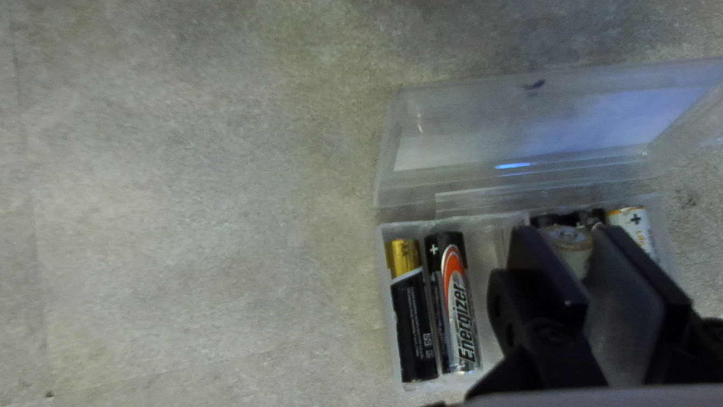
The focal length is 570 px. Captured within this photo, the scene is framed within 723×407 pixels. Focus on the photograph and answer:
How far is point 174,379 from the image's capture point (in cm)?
19.4

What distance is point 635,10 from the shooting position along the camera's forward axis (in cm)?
24.6

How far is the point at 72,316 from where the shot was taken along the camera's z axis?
197 millimetres

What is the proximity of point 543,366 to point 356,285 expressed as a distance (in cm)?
10.4

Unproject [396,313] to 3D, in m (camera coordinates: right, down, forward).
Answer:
(0.012, 0.037, 0.191)

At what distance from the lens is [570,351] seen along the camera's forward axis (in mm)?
111

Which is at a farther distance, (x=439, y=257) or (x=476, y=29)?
(x=476, y=29)

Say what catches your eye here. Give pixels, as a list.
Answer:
- pale-ended battery (570, 252)
- clear plastic case (477, 218)

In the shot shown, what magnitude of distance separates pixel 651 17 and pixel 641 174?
69 mm

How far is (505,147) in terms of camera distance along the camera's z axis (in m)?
0.18

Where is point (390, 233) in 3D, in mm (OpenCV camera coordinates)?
(11, 11, 212)

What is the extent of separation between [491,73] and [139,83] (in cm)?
13.8

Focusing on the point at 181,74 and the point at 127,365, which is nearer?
the point at 127,365

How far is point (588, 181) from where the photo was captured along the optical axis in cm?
20.8

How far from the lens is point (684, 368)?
0.11 metres

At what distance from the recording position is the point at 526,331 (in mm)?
125

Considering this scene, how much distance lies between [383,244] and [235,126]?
0.07 metres

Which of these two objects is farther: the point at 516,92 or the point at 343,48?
the point at 343,48
